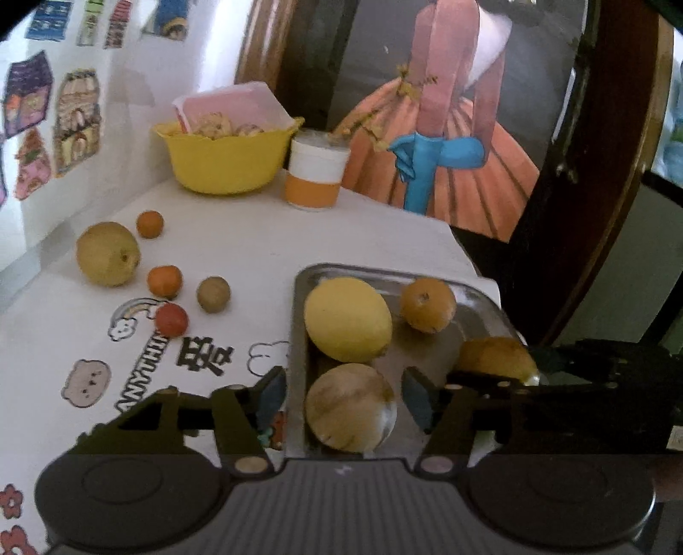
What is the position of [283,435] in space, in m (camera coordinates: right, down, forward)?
(-0.032, 0.072, 0.152)

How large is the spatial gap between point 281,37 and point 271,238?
37.6cm

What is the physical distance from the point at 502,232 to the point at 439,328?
2.413ft

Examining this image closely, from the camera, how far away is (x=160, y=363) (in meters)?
0.176

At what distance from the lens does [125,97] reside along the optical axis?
9.94 inches

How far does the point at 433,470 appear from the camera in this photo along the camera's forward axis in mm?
56

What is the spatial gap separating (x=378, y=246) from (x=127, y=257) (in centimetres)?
28.2

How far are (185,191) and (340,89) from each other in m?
0.457

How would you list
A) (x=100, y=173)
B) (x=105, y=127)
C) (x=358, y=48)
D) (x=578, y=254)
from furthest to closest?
(x=578, y=254)
(x=358, y=48)
(x=100, y=173)
(x=105, y=127)

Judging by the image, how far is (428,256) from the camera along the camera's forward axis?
15.87 inches

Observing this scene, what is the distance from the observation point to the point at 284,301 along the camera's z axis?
260mm

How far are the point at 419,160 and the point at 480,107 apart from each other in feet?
0.721

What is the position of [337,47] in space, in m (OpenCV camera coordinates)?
(-0.015, -0.572, 0.561)

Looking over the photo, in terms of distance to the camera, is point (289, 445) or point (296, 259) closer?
point (289, 445)

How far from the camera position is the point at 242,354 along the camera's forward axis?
0.203 m

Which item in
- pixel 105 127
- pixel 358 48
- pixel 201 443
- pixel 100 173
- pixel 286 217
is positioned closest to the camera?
pixel 201 443

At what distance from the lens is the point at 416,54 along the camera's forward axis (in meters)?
0.565

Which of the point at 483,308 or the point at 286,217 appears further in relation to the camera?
the point at 286,217

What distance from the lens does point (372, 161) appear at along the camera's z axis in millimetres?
731

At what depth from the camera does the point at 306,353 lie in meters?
0.205

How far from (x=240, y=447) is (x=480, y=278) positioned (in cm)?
36.0

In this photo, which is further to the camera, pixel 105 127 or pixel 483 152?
pixel 483 152

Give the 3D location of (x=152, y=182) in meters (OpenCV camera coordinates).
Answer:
(-0.286, -0.170, 0.388)
